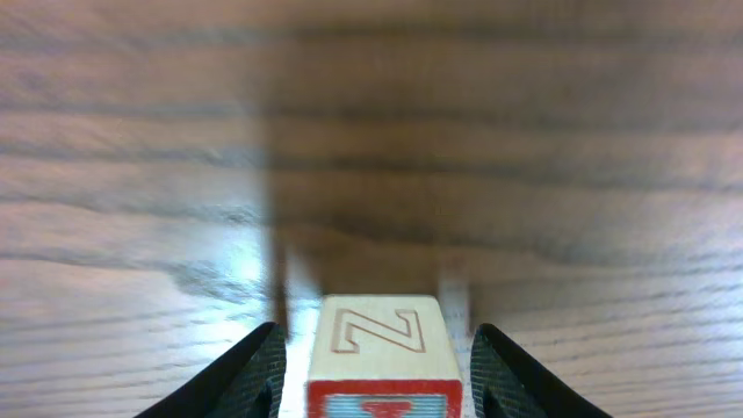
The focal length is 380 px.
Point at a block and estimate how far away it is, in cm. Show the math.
Position in the image: (383, 367)
Endpoints: (312, 356), (454, 356)
Apparent span = 454 − 312 = 142 px
Physical span ≈ 2.8 cm
Distance = focal length × physical span / apparent span = 380 × 2.8 / 142 = 7.5 cm
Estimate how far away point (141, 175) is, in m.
0.088
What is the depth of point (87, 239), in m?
0.092
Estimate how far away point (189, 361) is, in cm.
10.3
